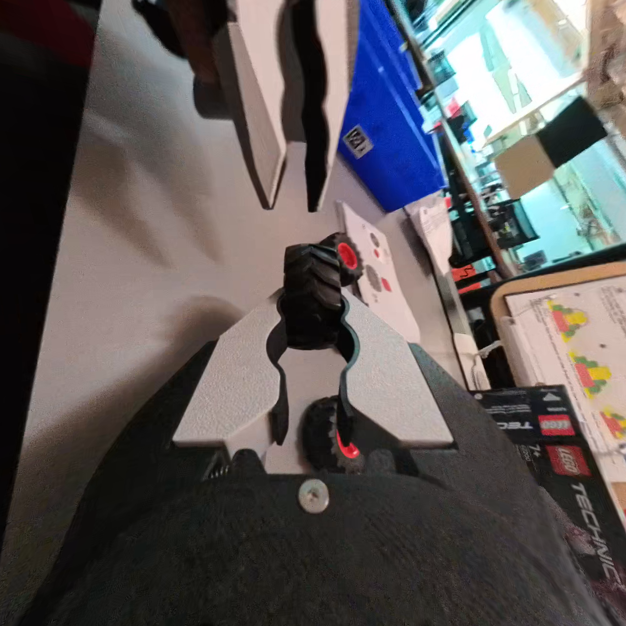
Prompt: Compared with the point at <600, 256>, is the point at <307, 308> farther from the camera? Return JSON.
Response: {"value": false}

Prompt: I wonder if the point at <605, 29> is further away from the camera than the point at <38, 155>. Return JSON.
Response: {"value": true}

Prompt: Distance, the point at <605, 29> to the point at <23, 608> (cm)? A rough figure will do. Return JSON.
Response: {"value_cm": 797}

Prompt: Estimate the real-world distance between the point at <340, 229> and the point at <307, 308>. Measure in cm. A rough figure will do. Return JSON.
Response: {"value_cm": 25}

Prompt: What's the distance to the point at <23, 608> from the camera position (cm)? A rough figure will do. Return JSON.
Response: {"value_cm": 9}

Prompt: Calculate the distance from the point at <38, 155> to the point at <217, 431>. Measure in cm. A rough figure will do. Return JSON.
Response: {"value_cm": 17}

